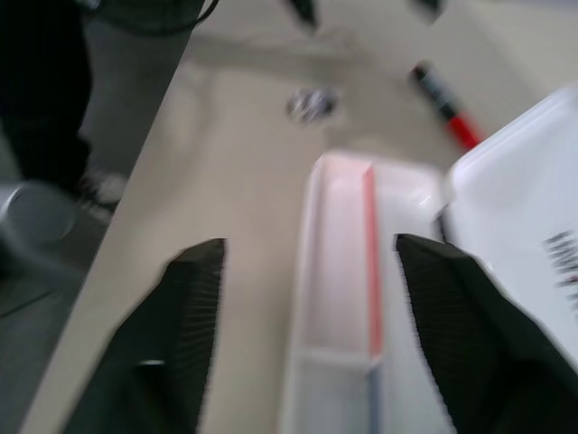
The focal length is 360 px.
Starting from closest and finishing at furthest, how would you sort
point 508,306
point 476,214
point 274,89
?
point 508,306 → point 476,214 → point 274,89

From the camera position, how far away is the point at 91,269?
7.71 inches

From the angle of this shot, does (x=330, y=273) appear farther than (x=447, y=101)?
No

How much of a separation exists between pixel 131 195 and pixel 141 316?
186mm

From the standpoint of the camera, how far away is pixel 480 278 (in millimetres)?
73

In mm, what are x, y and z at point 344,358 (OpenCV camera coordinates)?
(30, 71, 174)

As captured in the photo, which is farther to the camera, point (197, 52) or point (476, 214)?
point (197, 52)

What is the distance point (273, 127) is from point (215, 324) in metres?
0.233

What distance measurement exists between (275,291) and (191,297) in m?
0.131

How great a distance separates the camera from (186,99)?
1.017 feet

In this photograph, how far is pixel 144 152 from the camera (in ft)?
0.861

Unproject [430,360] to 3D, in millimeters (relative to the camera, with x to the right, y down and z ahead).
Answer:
(33, 33, 79)

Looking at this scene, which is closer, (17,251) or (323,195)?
(323,195)

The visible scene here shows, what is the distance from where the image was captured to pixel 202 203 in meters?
0.235

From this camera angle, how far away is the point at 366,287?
0.201m

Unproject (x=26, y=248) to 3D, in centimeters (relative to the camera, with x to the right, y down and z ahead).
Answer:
(-25.0, 3.3, 34.1)

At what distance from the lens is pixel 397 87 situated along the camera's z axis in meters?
0.357

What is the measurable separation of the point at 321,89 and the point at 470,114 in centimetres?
14.8

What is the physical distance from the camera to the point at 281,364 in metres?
0.171

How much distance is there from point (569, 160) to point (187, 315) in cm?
20.0

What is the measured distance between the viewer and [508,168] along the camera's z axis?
206mm

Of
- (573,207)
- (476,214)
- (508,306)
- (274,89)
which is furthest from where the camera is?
(274,89)

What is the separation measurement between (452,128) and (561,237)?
0.179 meters
